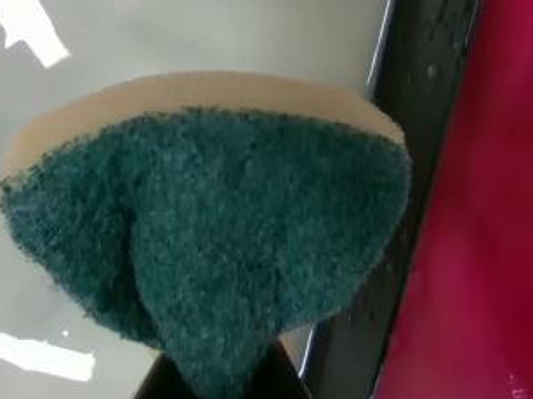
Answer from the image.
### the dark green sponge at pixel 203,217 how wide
40 mm.

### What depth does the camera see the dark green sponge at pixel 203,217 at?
75 mm.

